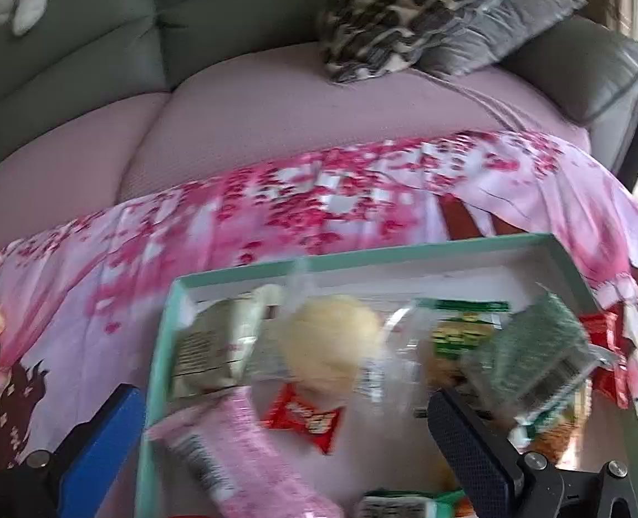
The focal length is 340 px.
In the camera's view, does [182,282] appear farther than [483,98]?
No

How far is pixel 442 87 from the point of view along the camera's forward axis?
447 mm

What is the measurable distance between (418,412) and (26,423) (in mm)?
303

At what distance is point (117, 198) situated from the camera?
44.1cm

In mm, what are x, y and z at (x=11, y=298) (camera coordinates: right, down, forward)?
(-355, 37, 274)

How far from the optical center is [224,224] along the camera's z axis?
0.986 feet

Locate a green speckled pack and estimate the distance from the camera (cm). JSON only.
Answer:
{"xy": [539, 368], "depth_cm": 12.7}

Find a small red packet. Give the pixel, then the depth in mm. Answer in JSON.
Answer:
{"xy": [306, 418], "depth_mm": 168}

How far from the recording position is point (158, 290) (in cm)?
25.9

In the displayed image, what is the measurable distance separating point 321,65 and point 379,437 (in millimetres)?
559

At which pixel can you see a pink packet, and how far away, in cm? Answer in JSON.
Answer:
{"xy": [245, 462], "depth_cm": 13.5}

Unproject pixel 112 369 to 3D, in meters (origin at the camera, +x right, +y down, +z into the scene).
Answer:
(-0.155, 0.082, 0.214)

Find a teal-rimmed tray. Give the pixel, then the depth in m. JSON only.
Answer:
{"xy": [164, 351], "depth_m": 0.197}

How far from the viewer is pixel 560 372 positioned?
11.9 centimetres

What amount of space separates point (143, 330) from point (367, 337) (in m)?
0.173

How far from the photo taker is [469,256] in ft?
0.754

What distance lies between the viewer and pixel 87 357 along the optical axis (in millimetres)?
222

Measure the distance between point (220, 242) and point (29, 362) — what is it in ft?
0.726

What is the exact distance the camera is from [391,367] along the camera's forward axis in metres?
0.168

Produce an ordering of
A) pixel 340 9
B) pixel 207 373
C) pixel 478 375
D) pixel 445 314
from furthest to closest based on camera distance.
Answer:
pixel 340 9
pixel 445 314
pixel 207 373
pixel 478 375
